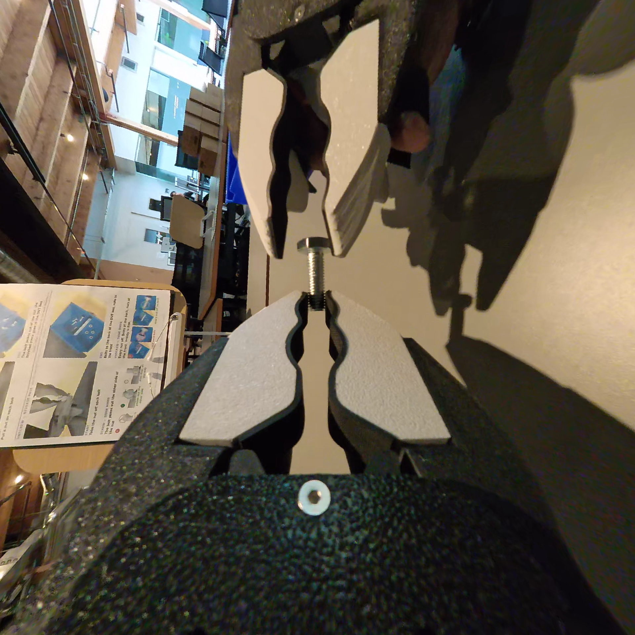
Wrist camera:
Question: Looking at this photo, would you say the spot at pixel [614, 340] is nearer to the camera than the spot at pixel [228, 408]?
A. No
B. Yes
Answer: A. No

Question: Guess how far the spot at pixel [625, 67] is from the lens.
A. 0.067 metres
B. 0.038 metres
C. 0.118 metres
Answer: C. 0.118 metres

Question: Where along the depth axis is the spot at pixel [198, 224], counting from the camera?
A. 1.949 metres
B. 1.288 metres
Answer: A. 1.949 metres

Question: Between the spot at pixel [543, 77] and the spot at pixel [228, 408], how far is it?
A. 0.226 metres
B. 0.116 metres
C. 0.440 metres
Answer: A. 0.226 metres

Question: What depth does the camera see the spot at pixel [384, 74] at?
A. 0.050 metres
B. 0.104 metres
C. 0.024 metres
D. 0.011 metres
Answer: B. 0.104 metres

